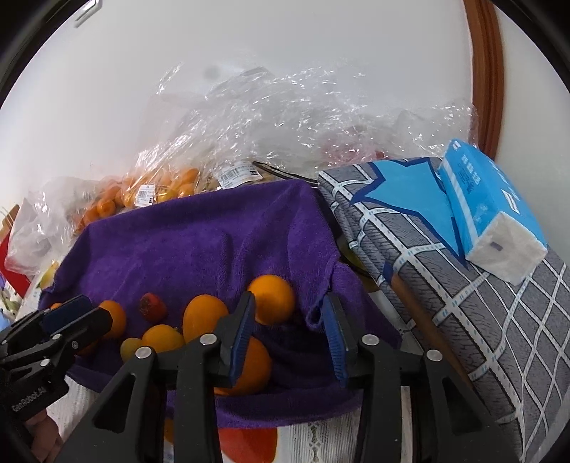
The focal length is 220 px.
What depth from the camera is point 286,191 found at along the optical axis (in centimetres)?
22.1

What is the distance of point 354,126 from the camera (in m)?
0.28

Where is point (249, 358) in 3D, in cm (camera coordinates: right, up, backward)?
(-2.0, -5.8, -9.8)

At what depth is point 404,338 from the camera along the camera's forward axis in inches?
5.02

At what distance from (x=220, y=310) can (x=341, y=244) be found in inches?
4.82

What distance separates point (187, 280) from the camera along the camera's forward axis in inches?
7.20

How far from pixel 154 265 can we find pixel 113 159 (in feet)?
1.12

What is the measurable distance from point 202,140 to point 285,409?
35.2 cm

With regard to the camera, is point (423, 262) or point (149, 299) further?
point (149, 299)

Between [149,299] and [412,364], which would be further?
[149,299]

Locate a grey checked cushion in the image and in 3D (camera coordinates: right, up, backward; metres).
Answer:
[462, 285], at (0.107, -0.026, -0.103)

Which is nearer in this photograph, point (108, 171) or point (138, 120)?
point (138, 120)

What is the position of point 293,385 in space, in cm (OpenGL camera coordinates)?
(0.2, -8.2, -10.6)

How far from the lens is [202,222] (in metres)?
0.24

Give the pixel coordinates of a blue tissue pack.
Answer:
(487, 209)

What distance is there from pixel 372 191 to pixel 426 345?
130 mm

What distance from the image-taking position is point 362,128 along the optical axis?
0.28 metres

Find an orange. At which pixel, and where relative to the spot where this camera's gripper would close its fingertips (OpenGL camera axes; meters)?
(271, 299), offset (-0.012, 0.001, -0.006)

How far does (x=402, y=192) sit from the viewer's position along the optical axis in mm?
185

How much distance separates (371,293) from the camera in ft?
0.54
